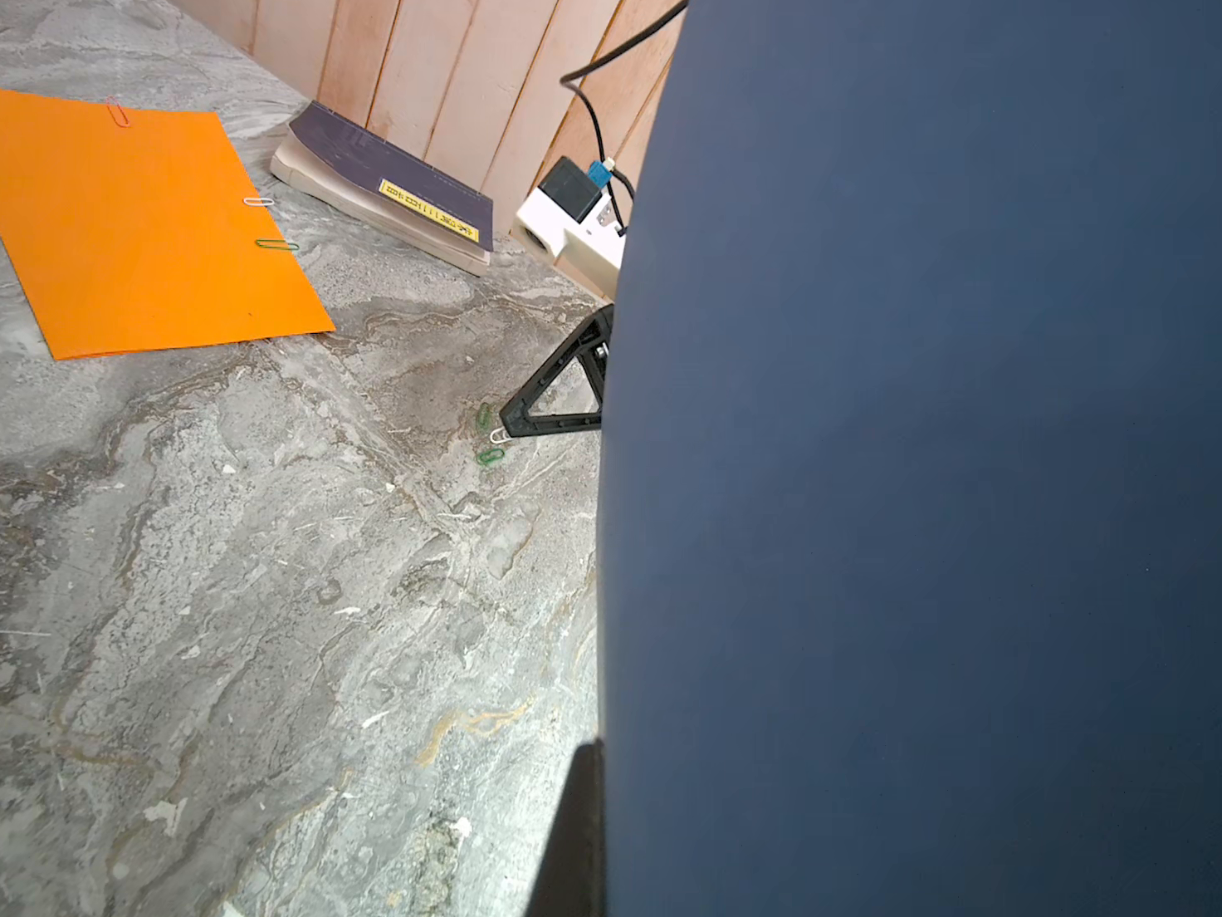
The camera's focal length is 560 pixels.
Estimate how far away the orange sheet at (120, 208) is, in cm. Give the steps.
Actual size ≈ 16.9 cm
Endpoints: (9, 257), (239, 157)
Size in pixels = √((239 − 9)² + (257 − 157)²) = 251 px
Depth = focal length × actual size ÷ size in pixels = 560 × 16.9 ÷ 251 = 37.7 cm
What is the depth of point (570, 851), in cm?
6.9
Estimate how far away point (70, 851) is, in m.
0.201
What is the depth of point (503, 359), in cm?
47.6
